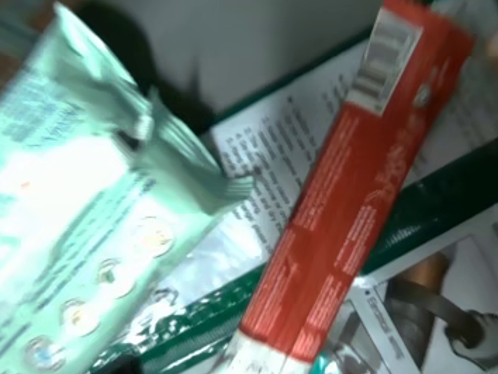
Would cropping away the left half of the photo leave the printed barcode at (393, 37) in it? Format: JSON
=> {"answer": "yes"}
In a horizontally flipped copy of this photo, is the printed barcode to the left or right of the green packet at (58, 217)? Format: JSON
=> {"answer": "left"}
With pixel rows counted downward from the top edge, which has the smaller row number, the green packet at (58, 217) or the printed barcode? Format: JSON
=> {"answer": "the printed barcode"}
